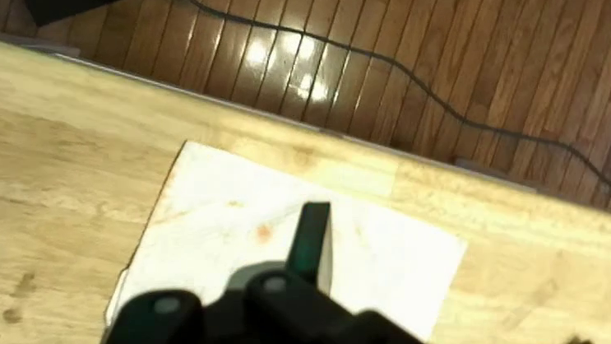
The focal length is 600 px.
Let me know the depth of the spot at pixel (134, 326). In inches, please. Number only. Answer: 4.2
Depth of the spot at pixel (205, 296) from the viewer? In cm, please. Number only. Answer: 51.6
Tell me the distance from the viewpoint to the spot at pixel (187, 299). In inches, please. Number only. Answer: 4.5
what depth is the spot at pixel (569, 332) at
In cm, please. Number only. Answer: 59.2
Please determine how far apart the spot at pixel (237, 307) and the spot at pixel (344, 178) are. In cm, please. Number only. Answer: 40.5
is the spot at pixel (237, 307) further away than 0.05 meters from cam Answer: yes
